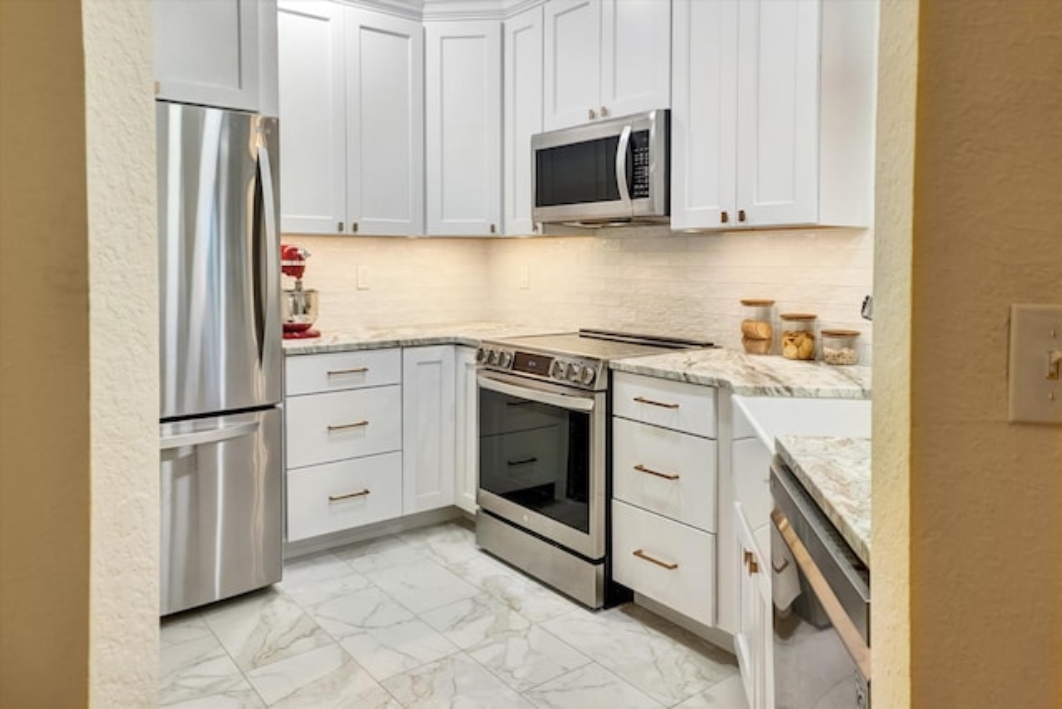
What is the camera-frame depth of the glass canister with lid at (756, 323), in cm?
293.9
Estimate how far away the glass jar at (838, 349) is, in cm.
267.4
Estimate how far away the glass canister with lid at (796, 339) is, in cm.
280.5
